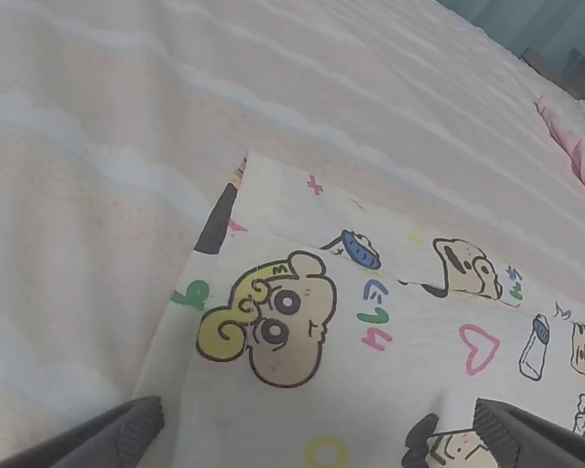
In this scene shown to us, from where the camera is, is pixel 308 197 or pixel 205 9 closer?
pixel 308 197

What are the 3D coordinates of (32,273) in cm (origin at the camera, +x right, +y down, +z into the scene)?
(-7.9, 1.1, 8.6)

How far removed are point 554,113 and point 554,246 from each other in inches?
16.96

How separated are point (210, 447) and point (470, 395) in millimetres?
98

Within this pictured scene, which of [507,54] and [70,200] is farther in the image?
[507,54]

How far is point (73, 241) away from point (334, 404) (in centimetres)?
9.7

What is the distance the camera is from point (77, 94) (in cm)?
13.0

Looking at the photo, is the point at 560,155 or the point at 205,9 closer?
the point at 205,9

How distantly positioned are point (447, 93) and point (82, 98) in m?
0.318

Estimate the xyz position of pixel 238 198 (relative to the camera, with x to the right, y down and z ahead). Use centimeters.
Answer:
(-2.1, -1.3, 12.6)

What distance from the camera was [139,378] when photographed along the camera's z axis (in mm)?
83

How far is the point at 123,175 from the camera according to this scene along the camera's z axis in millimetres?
117

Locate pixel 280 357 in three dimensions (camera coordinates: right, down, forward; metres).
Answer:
(-0.004, 0.037, 0.097)

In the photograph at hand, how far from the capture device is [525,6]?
958 millimetres

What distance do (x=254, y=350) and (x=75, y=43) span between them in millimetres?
181

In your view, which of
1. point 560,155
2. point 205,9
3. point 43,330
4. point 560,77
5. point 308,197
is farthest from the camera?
point 560,77

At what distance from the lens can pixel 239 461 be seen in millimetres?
77

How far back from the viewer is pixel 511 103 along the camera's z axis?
1.384ft

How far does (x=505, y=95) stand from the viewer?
1.415 ft

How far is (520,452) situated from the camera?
0.196ft

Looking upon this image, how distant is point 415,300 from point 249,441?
8.1cm

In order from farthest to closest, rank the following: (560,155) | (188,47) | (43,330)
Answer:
(560,155)
(188,47)
(43,330)

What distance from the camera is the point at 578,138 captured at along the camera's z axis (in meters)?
0.406
